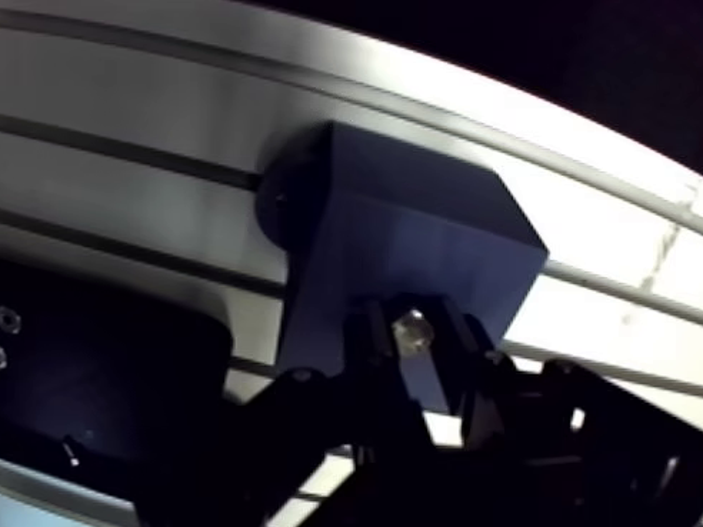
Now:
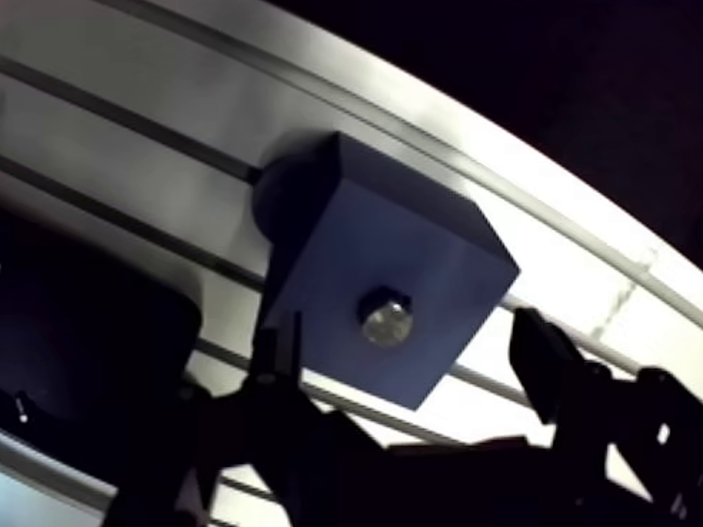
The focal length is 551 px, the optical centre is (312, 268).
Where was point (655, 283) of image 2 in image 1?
[698, 221]
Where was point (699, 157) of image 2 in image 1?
out of view
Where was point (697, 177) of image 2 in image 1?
out of view
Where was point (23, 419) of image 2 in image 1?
[74, 462]
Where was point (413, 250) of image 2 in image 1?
[429, 239]
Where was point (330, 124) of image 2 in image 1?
[323, 115]
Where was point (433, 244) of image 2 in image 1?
[449, 229]
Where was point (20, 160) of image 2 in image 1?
[18, 210]
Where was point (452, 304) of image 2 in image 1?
[481, 289]
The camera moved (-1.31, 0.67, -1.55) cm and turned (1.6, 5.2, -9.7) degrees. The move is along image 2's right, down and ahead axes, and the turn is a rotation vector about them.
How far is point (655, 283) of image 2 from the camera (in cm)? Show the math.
Same point in image 1: (698, 221)
Lens distortion: too large to triangulate
Depth ≈ 27.3 cm
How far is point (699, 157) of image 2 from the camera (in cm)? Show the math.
Same point in image 1: out of view, so can't triangulate
Depth ≈ 99.5 cm
